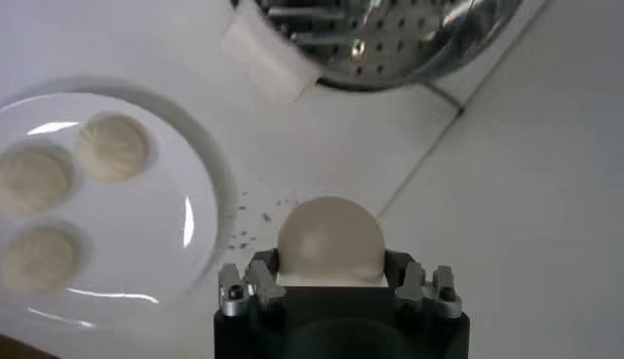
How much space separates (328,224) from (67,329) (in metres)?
0.472

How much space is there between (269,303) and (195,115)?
0.367m

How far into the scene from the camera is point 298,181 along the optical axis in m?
0.503

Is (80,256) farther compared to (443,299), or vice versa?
(80,256)

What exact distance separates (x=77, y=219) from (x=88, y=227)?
17mm

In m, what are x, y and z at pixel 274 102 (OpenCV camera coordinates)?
(-0.061, -0.114, 0.469)

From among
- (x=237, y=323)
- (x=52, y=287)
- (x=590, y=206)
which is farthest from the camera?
(x=590, y=206)

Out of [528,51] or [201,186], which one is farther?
[528,51]

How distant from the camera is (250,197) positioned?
490mm

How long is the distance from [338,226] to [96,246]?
0.397m

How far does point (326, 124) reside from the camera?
1.623 ft

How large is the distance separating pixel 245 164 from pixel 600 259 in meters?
0.798

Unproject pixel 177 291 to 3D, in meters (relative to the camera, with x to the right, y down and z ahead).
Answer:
(-0.207, 0.166, 0.478)

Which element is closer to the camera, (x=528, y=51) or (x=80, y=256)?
(x=80, y=256)

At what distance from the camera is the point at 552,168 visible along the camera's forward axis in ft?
2.020

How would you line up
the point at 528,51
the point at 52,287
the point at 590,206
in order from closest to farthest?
the point at 52,287, the point at 528,51, the point at 590,206

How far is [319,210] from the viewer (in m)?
0.234

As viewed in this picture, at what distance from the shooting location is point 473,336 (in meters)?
0.659

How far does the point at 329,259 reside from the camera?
22.1cm

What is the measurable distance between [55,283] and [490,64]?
2.421ft

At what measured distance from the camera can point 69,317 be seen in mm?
453

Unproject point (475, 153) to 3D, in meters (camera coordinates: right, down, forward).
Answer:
(0.285, -0.049, 0.567)

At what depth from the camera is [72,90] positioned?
40.5 cm
